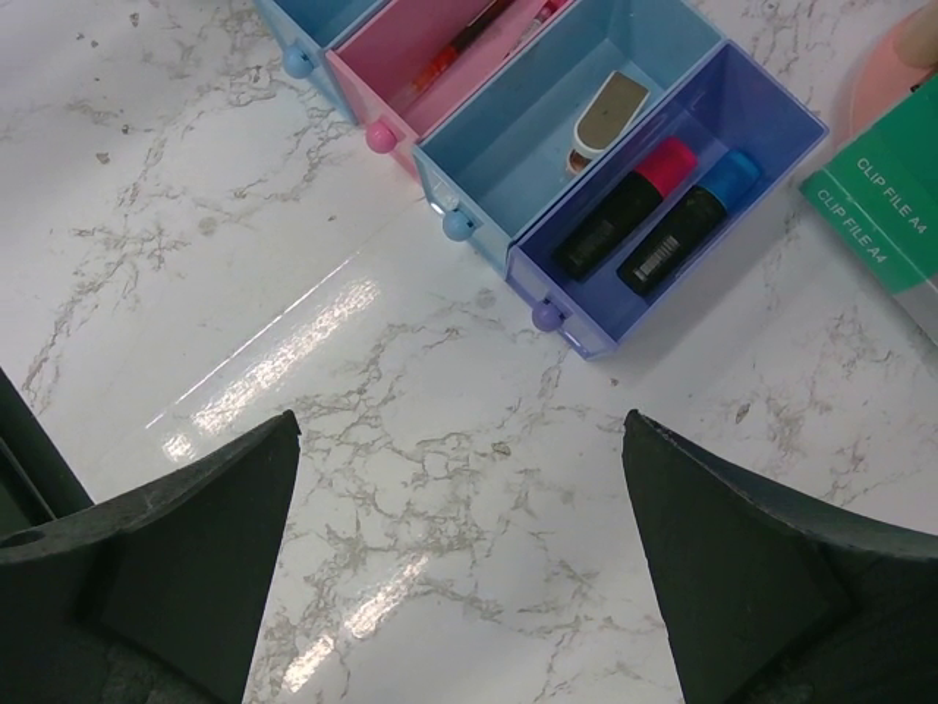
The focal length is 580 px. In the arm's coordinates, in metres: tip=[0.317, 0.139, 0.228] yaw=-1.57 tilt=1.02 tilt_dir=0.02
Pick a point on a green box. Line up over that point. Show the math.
Green box: at (877, 189)
Where the gripper would land: (473, 437)
Gap right in the picture ~ 0.229 m
Gap up in the picture ~ 0.135 m
Picture right, in the arm's axes = (cos(yaw), sin(yaw)) = (cos(-1.57), sin(-1.57)) = (0.001, -1.000)
Picture up, in the arm's axes = (-sin(yaw), cos(yaw)) = (1.000, 0.001)
Move = gap right * picture right + gap up * picture up = 0.229 * (0.001, -1.000) + 0.135 * (1.000, 0.001) = (0.135, -0.229) m
Target = tip + move = (0.317, 0.139) + (0.135, -0.229) = (0.452, -0.090) m
Distance to move = sqrt(0.135**2 + (-0.229)**2) = 0.266 m
Already lined up (within 0.02 m)? 0.266 >= 0.02, so no
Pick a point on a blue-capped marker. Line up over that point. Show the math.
Blue-capped marker: at (708, 204)
Where the gripper would land: (473, 437)
Gap right in the picture ~ 0.146 m
Gap up in the picture ~ 0.140 m
Picture right, in the arm's axes = (cos(yaw), sin(yaw)) = (cos(-1.57), sin(-1.57)) = (0.001, -1.000)
Picture up, in the arm's axes = (-sin(yaw), cos(yaw)) = (1.000, 0.001)
Move = gap right * picture right + gap up * picture up = 0.146 * (0.001, -1.000) + 0.140 * (1.000, 0.001) = (0.140, -0.146) m
Target = tip + move = (0.317, 0.139) + (0.140, -0.146) = (0.457, -0.007) m
Distance to move = sqrt(0.140**2 + (-0.146)**2) = 0.202 m
Already lined up (within 0.02 m)? 0.202 >= 0.02, so no
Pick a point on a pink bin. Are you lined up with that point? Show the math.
Pink bin: at (386, 55)
Where the gripper would land: (473, 437)
Gap right in the picture ~ -0.050 m
Gap up in the picture ~ 0.229 m
Picture right, in the arm's axes = (cos(yaw), sin(yaw)) = (cos(-1.57), sin(-1.57)) = (0.001, -1.000)
Picture up, in the arm's axes = (-sin(yaw), cos(yaw)) = (1.000, 0.001)
Move = gap right * picture right + gap up * picture up = -0.050 * (0.001, -1.000) + 0.229 * (1.000, 0.001) = (0.229, 0.050) m
Target = tip + move = (0.317, 0.139) + (0.229, 0.050) = (0.546, 0.189) m
Distance to move = sqrt(0.229**2 + 0.050**2) = 0.234 m
Lined up (within 0.02 m)? 0.234 >= 0.02, so no
